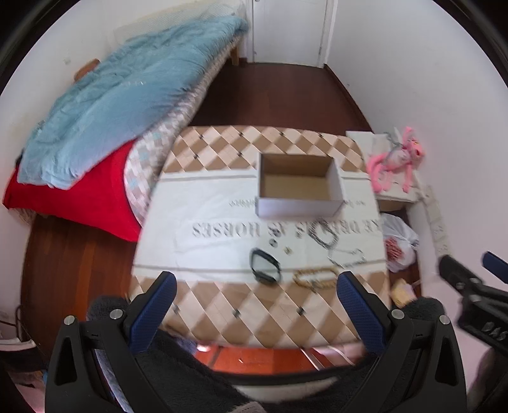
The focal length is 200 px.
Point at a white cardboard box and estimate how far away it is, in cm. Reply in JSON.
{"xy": [295, 185], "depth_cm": 45.1}
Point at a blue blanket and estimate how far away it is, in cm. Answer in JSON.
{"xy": [131, 91], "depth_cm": 42.2}
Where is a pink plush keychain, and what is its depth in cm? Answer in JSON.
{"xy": [406, 155], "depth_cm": 69.9}
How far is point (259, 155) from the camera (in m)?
0.403
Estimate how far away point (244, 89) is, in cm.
146.7
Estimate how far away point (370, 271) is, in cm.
35.7
